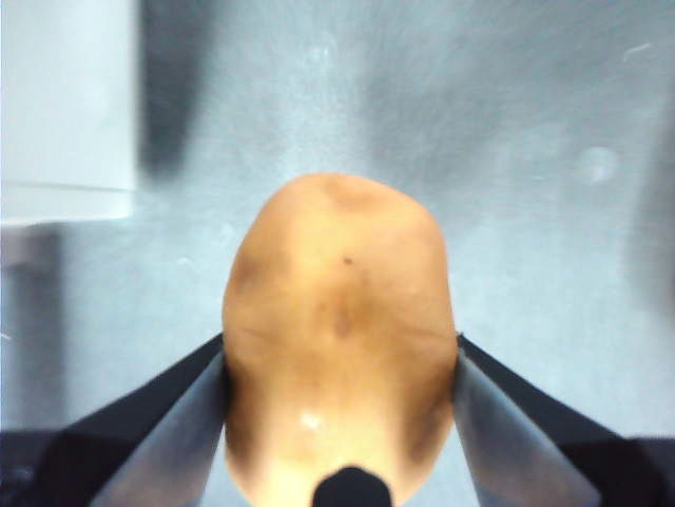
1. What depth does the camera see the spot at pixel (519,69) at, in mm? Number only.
248
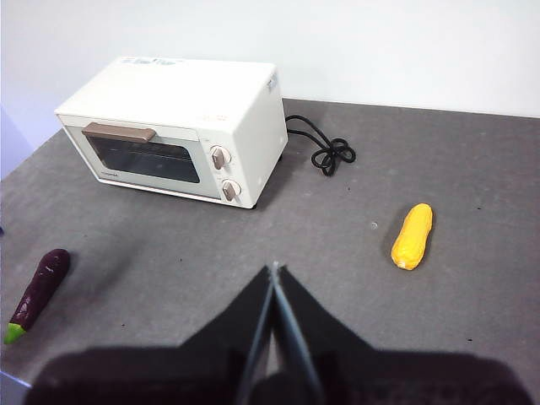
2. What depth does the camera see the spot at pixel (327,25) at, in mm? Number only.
816
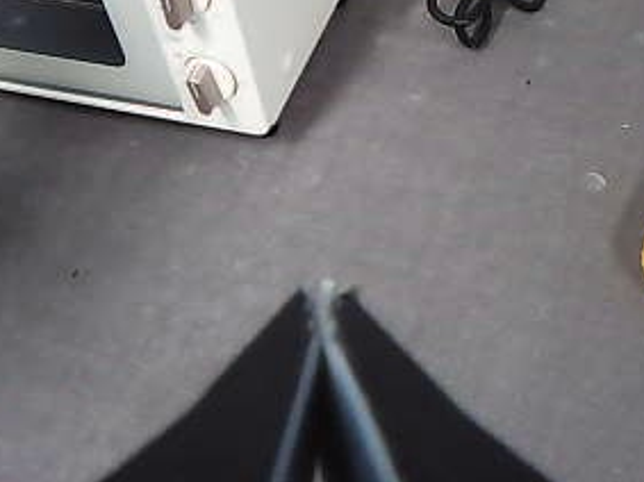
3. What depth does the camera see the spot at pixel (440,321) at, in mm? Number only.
624
